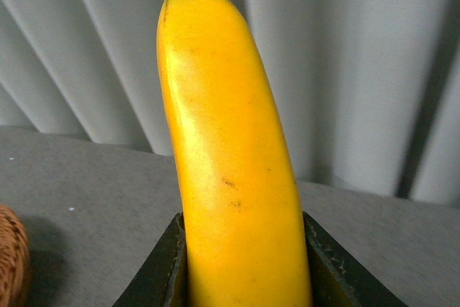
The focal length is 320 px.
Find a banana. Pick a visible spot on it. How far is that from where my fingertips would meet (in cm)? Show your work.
Where the fingertips would meet: at (228, 220), depth ≈ 10.0 cm
Banana: at (226, 178), depth ≈ 7.7 cm
Forward = object depth − fingertip depth = 7.7 − 10.0 = -2.3 cm
Right of the fingertips ≈ -0.2 cm
Down from the fingertips ≈ -1.5 cm
Distance = √(forward² + right² + down²) = √((-2.3)² + (-0.2)² + (-1.5)²) = 2.8 cm
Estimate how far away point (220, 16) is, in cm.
9.0
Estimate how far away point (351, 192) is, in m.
0.382
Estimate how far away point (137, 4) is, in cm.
35.6
